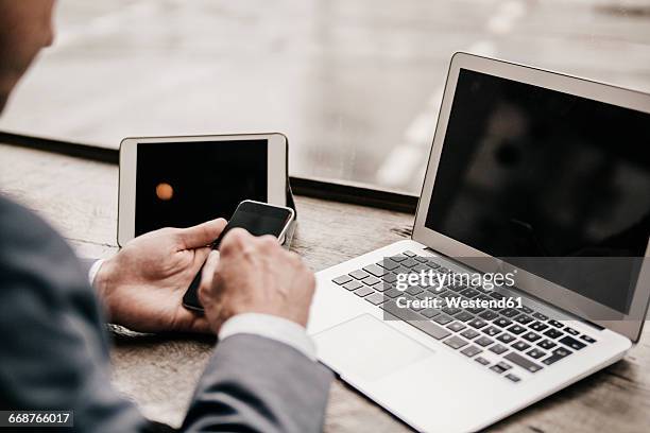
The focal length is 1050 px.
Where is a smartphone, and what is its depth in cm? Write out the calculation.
Pixel: (254, 226)
Edges: (183, 297), (283, 206)
Size in pixels = sqrt((283 - 183)**2 + (297 - 206)**2) = 135 px
Actual size ~ 14.0 cm
Depth = focal length * actual size / size in pixels = 1050 * 14.0 / 135 = 108.9 cm
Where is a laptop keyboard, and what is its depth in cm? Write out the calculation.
Pixel: (468, 323)
Edges: (339, 276), (568, 354)
Size in pixels = sqrt((568 - 339)**2 + (354 - 276)**2) = 242 px
Actual size ~ 23.2 cm
Depth = focal length * actual size / size in pixels = 1050 * 23.2 / 242 = 100.7 cm
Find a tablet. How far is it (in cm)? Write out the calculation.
Pixel: (197, 179)
Edges: (120, 194), (286, 160)
Size in pixels = sqrt((286 - 120)**2 + (194 - 160)**2) = 169 px
Actual size ~ 18.7 cm
Depth = focal length * actual size / size in pixels = 1050 * 18.7 / 169 = 116.2 cm
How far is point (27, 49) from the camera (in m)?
0.813
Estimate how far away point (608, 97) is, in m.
0.984
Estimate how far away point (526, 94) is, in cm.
104.5
